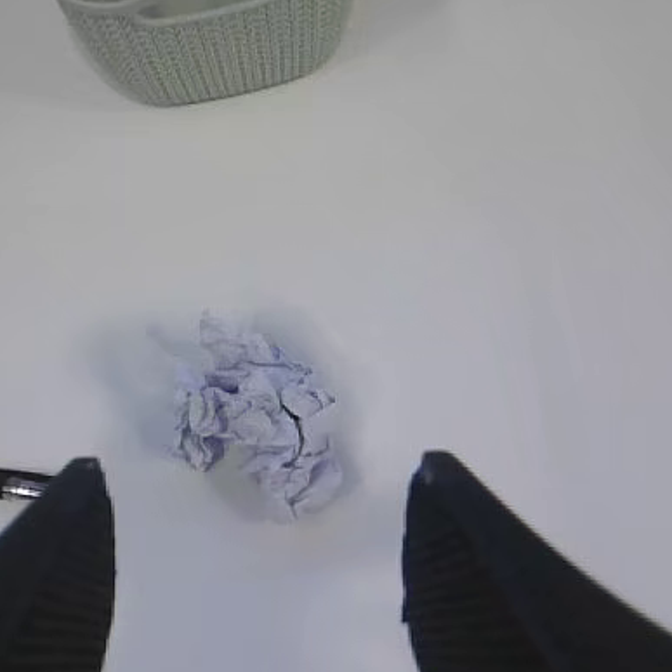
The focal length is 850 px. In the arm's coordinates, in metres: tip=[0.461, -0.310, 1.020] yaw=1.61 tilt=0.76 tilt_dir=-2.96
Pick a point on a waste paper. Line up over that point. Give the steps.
Waste paper: pixel (254, 412)
Spot straight below the gripper: (320, 550)
Offset right in the picture ~ -0.022 m
Offset up in the picture ~ 0.051 m
Picture right, in the arm's axes = (cos(yaw), sin(yaw)) = (cos(1.61), sin(1.61)) = (-0.039, 0.999)
Picture up, in the arm's axes = (-sin(yaw), cos(yaw)) = (-0.999, -0.039)
Move = offset right * picture right + offset up * picture up = -0.022 * (-0.039, 0.999) + 0.051 * (-0.999, -0.039) = (-0.050, -0.024) m
New position = tip + move = (0.461, -0.310) + (-0.050, -0.024) = (0.411, -0.334) m
Length of the move = sqrt((-0.050)**2 + (-0.024)**2) = 0.055 m
Lined up before moving (within 0.02 m)? 0.055 >= 0.02, so no
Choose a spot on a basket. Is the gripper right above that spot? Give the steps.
Basket: pixel (207, 39)
Spot straight below the gripper: (320, 550)
Offset right in the picture ~ -0.042 m
Offset up in the picture ~ 0.230 m
Picture right, in the arm's axes = (cos(yaw), sin(yaw)) = (cos(1.61), sin(1.61)) = (-0.039, 0.999)
Picture up, in the arm's axes = (-sin(yaw), cos(yaw)) = (-0.999, -0.039)
Move = offset right * picture right + offset up * picture up = -0.042 * (-0.039, 0.999) + 0.230 * (-0.999, -0.039) = (-0.228, -0.051) m
New position = tip + move = (0.461, -0.310) + (-0.228, -0.051) = (0.233, -0.361) m
Length of the move = sqrt((-0.228)**2 + (-0.051)**2) = 0.234 m
Lined up (within 0.02 m)? 0.234 >= 0.02, so no
